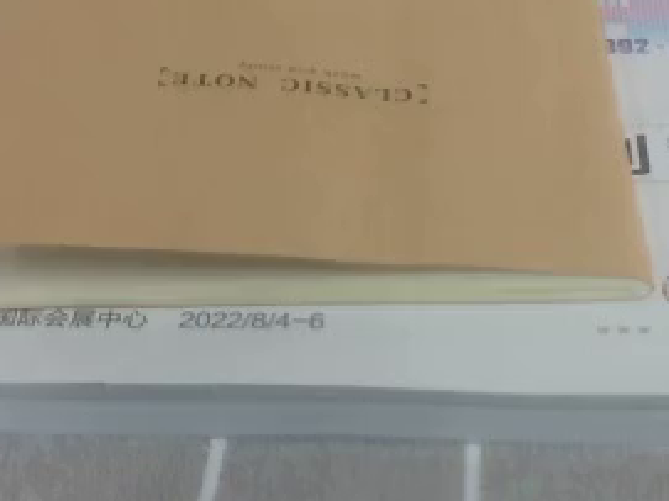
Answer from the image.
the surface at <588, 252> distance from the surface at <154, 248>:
0.09m
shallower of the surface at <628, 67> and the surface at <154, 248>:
the surface at <154, 248>
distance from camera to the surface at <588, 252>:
0.29m
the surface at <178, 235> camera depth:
0.29m
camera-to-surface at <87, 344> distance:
0.29m
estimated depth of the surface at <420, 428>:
0.28m
